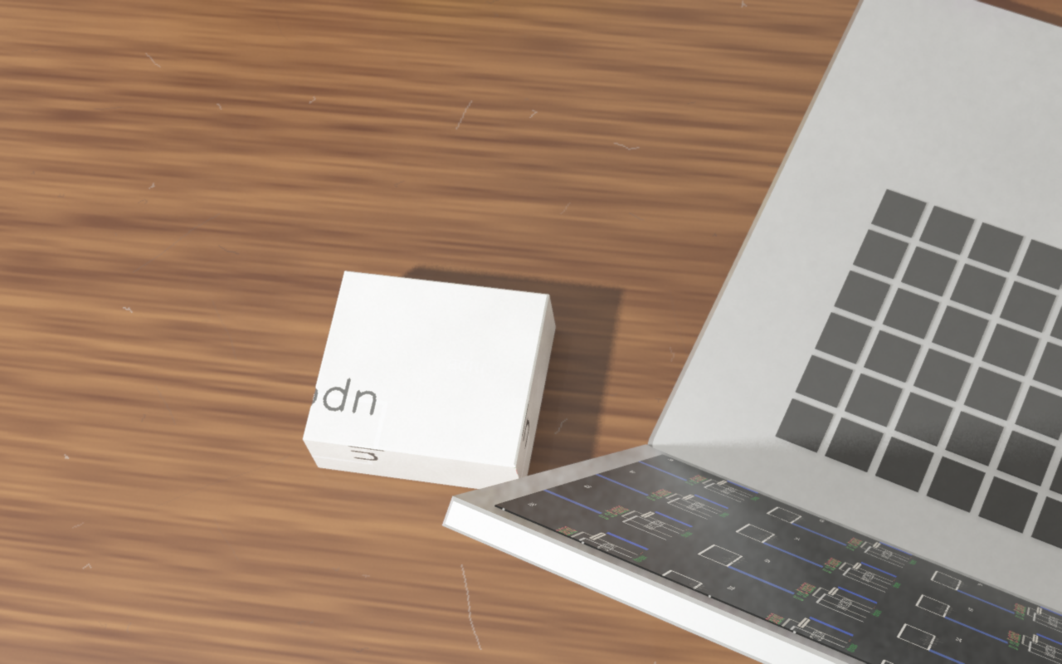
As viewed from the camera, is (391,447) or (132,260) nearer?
(391,447)

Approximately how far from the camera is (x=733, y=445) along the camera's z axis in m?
0.655

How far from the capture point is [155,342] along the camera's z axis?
71.1cm

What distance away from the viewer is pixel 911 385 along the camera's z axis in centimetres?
65.8

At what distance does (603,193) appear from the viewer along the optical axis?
72.0 cm

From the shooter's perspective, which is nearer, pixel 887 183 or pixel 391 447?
pixel 391 447

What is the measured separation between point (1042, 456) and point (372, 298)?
9.81 inches

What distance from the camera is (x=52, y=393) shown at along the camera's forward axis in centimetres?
70.5

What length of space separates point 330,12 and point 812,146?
216mm

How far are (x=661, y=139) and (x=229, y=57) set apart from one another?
18.8 cm

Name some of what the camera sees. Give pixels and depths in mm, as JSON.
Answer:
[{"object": "box", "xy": [431, 381], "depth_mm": 659}]

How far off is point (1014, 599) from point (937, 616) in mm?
90

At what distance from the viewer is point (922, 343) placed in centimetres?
66.5

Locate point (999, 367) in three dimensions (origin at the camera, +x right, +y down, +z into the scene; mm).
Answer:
(170, 13, 658)

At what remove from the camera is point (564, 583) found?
65.1 centimetres

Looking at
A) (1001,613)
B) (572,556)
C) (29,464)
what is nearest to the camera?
(572,556)

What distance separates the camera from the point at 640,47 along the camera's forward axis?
74.9 cm

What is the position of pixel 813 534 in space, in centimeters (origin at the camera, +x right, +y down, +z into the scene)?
(9.2, 6.6, 59.1)
